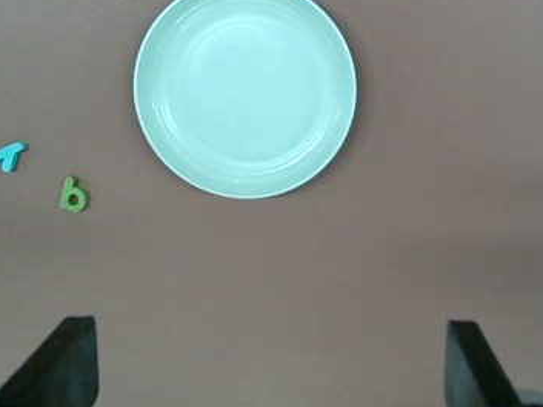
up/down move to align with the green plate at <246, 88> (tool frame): up: 0.042 m
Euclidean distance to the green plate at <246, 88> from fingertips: 0.398 m
